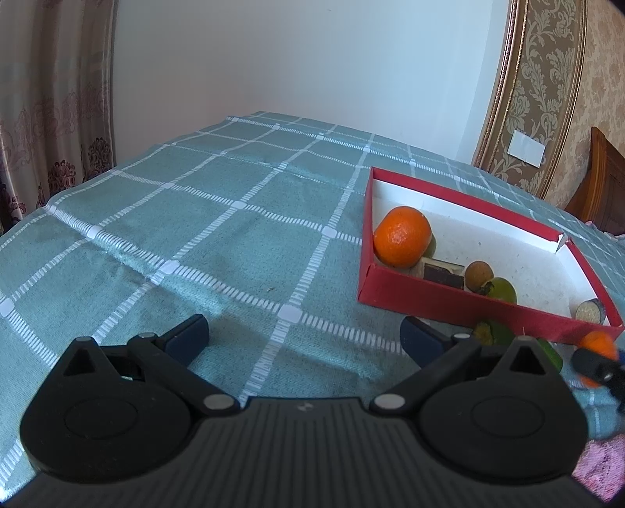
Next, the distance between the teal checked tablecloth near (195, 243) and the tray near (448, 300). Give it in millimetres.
approx. 186 mm

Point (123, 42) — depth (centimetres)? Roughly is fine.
approx. 63 cm

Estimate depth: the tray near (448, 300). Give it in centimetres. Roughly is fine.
approx. 17 cm

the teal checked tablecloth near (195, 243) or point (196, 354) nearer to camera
point (196, 354)

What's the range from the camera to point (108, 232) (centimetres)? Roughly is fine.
approx. 20 cm

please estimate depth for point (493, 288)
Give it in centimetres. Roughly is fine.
approx. 18 cm

